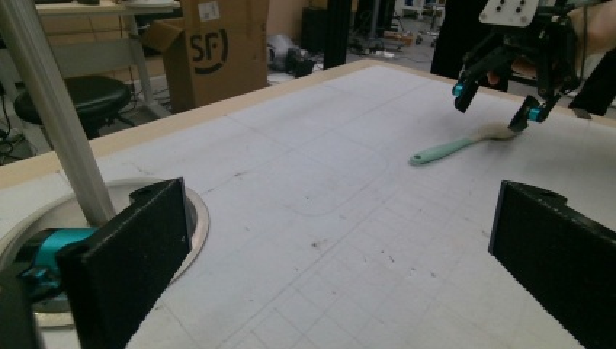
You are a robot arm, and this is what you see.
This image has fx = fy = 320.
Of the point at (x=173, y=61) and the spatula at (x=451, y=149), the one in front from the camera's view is the spatula at (x=451, y=149).
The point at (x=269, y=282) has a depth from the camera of 21.5 centimetres.
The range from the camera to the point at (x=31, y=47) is 16.1 centimetres.
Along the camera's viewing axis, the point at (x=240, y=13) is 163.0 centimetres out.
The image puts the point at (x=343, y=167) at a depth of 35.0 centimetres.
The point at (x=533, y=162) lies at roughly 38.9 centimetres from the camera.
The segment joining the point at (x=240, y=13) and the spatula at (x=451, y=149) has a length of 156.6 centimetres.
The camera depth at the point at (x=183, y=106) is 172.4 centimetres.
